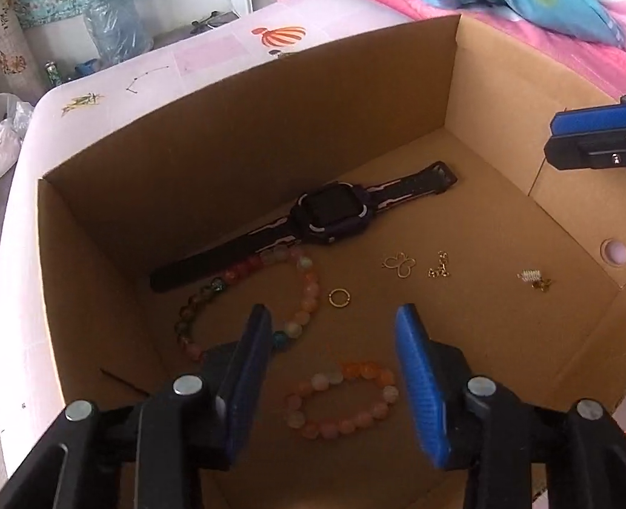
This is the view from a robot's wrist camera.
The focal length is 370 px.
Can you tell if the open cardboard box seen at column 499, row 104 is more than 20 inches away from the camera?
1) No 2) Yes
1) No
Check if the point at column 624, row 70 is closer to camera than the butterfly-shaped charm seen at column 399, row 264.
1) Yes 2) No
2) No
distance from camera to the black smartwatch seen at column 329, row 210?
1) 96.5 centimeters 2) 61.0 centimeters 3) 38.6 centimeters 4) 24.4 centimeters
4) 24.4 centimeters
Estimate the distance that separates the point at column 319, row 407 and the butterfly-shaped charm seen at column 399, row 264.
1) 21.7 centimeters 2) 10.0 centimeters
2) 10.0 centimeters
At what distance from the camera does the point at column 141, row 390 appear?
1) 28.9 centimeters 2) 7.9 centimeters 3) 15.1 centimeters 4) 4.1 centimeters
3) 15.1 centimeters
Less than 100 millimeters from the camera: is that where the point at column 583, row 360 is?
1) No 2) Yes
1) No
